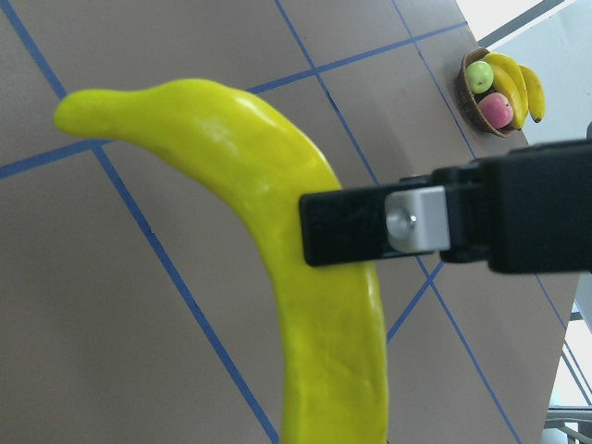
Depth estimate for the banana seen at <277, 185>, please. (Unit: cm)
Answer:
15.3
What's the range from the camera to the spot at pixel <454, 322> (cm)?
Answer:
74.4
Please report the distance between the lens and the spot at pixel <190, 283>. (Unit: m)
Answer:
0.443
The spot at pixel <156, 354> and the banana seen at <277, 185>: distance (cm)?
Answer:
30.7
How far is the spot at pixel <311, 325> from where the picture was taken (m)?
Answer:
0.158
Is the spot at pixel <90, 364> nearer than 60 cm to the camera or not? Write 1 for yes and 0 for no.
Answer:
1
